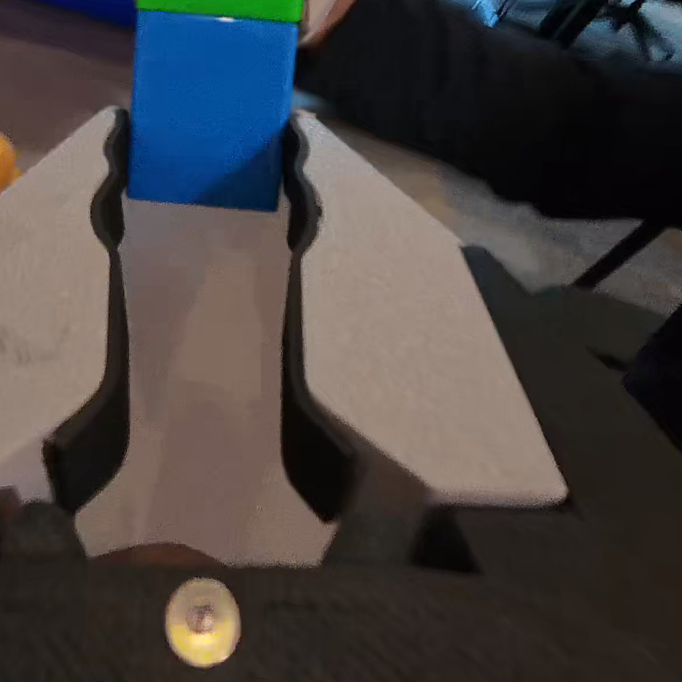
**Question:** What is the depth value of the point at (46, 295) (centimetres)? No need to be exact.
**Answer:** 8

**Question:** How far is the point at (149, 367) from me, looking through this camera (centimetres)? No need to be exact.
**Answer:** 24

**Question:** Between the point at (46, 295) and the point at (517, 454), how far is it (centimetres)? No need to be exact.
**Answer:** 6

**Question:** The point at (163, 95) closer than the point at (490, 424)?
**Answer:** no

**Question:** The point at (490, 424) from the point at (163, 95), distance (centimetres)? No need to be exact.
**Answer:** 8

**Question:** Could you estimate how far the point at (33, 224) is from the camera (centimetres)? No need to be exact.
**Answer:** 9

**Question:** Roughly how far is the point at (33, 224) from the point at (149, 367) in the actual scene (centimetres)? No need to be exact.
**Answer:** 16

